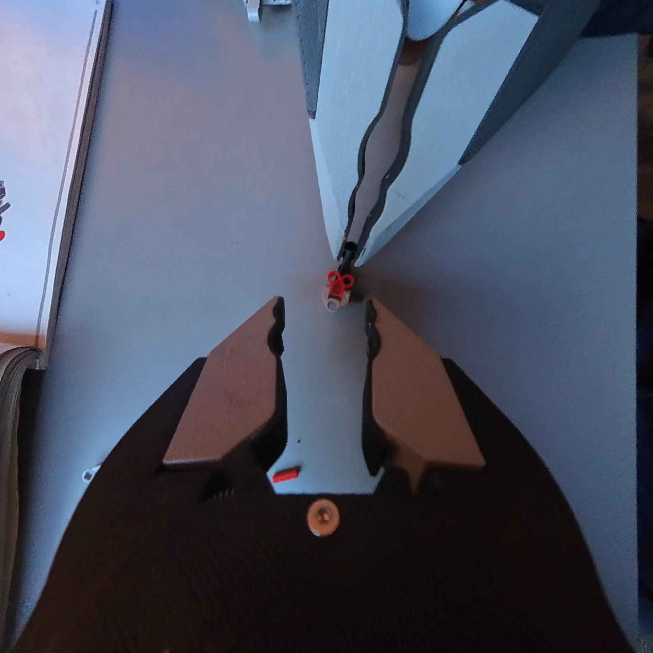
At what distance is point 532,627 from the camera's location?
1.52 inches

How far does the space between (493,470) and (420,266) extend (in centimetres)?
13.5

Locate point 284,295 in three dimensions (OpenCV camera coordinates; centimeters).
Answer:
(-2.7, -2.0, 17.8)

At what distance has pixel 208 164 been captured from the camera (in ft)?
0.618

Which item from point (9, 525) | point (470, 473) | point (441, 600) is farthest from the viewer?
point (9, 525)

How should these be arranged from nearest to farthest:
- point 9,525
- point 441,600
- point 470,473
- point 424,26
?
point 441,600
point 470,473
point 424,26
point 9,525

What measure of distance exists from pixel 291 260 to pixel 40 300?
169 mm

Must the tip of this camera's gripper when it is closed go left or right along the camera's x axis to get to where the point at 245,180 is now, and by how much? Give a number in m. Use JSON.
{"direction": "left", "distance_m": 0.055}

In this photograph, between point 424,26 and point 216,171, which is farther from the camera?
point 216,171

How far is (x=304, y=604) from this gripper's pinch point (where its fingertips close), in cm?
12.5

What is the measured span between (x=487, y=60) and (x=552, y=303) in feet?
0.447

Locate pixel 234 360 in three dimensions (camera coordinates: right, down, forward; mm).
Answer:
(-31, 11, 92)

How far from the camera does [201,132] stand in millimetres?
191

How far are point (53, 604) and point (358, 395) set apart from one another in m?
0.141

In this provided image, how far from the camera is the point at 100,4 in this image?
0.651 ft

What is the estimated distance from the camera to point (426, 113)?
3.94 inches

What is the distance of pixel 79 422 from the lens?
17.7 centimetres

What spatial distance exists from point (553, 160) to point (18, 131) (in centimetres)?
36.4

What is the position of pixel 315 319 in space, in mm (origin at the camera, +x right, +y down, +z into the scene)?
(-7, -4, 175)

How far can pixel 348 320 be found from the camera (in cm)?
17.4

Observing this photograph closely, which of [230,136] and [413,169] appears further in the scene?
[230,136]

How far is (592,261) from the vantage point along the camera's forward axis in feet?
0.549

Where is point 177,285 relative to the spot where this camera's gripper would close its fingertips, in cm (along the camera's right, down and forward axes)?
(-9.9, -1.2, 3.0)

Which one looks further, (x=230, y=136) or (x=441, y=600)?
(x=230, y=136)

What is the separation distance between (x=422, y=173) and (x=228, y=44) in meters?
0.195

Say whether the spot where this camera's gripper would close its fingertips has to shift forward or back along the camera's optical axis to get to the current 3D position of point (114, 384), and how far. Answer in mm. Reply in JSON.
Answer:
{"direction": "forward", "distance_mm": 26}

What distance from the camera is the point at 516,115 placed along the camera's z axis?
178 mm
